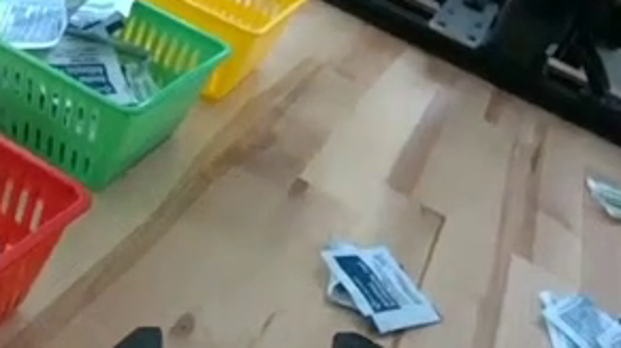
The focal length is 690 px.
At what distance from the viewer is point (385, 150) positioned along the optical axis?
48.5cm

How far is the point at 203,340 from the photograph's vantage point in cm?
27.7

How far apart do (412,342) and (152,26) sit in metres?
0.218

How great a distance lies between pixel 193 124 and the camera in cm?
41.2

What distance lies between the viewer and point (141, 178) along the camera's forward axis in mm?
350

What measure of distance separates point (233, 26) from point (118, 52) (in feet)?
0.244

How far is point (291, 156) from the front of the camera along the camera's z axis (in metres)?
0.427

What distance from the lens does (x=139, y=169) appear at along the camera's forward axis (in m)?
0.354

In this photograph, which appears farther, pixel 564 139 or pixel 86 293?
pixel 564 139

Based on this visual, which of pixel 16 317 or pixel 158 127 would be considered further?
pixel 158 127

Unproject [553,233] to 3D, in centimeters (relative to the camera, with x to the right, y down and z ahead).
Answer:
(15.5, 4.0, 48.2)

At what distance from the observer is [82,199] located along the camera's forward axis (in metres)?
0.227

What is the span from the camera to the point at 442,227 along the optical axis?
430 millimetres

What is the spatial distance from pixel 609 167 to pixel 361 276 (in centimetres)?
35.1

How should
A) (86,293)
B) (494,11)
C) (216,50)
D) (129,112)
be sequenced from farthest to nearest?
(494,11), (216,50), (129,112), (86,293)

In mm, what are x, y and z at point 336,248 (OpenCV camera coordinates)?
(12, 40, 368)

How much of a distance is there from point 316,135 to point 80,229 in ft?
0.663

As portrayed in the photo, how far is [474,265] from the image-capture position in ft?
1.344

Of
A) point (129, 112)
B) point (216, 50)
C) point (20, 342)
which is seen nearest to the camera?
point (20, 342)

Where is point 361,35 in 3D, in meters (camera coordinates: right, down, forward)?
(0.043, -0.126, 0.664)

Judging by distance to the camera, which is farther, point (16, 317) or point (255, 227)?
point (255, 227)

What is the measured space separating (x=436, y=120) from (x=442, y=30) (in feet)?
0.553

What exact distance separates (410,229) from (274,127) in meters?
0.108
